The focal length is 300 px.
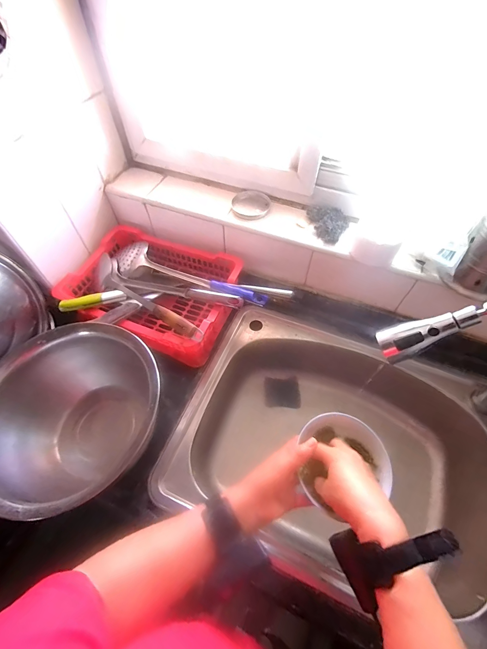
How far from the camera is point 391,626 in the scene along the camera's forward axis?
0.267 meters

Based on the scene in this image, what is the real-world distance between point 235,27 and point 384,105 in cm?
30.9

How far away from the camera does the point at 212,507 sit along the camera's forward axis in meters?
0.372

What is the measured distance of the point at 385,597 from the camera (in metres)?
0.281

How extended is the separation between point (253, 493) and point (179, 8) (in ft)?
2.733

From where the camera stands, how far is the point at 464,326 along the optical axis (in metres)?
0.375

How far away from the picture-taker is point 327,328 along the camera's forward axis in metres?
0.702

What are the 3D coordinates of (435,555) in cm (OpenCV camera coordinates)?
(18.7, 22.5, 28.8)

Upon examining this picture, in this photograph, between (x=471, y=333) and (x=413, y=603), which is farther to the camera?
(x=471, y=333)

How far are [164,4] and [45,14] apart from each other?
20.6cm

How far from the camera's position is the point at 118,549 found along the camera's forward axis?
344 millimetres

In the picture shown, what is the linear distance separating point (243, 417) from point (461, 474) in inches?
19.64

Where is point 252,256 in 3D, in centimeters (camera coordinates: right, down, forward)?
(2.0, -15.7, 68.7)

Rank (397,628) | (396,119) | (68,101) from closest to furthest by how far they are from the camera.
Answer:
(397,628)
(396,119)
(68,101)

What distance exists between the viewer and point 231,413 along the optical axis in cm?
74.1

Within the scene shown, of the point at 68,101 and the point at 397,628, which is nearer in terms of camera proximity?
the point at 397,628

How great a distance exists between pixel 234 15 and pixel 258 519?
2.702 feet

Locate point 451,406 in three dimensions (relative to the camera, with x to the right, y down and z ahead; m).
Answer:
(0.490, 0.193, 0.698)

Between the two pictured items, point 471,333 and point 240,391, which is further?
point 240,391

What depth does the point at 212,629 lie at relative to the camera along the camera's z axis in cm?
30.9

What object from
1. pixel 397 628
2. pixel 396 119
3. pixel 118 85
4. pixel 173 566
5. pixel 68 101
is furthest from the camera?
pixel 118 85

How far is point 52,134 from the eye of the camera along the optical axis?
0.574m

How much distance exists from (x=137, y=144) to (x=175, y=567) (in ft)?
2.713
